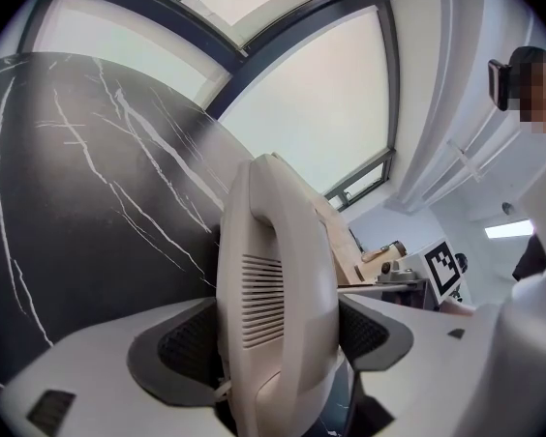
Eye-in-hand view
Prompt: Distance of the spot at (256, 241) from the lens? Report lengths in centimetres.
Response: 10.4 centimetres.

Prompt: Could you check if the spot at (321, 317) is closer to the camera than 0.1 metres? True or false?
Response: True.

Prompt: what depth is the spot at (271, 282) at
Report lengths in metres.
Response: 0.101 metres.

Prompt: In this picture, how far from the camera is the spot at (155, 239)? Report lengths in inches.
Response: 3.6 inches.

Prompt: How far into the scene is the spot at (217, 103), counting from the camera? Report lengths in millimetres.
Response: 527 millimetres.

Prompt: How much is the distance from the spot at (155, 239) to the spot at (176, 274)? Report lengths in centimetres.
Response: 3.1 centimetres.

